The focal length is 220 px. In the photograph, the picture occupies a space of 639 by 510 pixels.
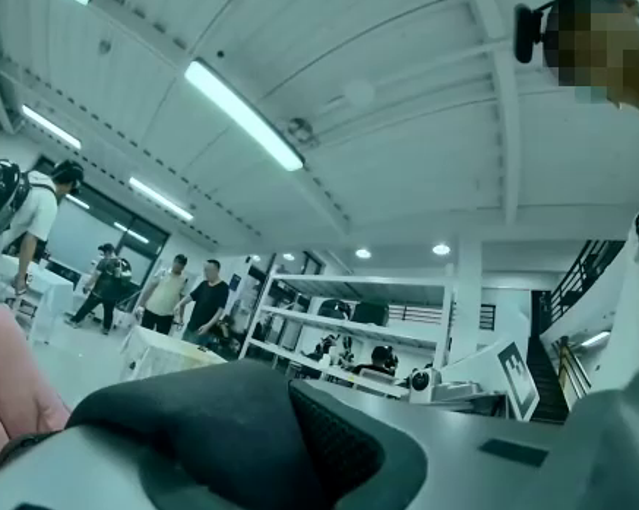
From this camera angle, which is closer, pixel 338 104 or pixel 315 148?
pixel 338 104

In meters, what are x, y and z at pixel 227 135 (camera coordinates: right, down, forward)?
(-0.989, -1.389, 2.219)

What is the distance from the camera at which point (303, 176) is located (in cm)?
256.8

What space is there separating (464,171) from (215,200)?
3646 mm

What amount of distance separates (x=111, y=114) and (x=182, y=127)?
1243mm

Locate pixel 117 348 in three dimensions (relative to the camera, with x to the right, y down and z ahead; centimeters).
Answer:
(-276.2, 129.0, 211.7)

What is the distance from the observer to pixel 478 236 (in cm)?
226.2

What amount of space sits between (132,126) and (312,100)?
8.502 ft

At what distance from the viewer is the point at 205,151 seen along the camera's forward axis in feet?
8.265

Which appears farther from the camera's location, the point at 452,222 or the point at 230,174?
the point at 230,174

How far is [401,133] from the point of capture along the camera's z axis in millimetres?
1773

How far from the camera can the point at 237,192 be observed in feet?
10.579

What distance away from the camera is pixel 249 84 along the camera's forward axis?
1615 millimetres

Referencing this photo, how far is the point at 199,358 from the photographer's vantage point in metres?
1.225

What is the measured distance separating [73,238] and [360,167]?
500.3 centimetres

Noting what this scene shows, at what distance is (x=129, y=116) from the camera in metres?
2.023

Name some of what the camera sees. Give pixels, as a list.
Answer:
- black shoulder strap (272, 474)

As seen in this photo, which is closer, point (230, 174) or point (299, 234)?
point (230, 174)
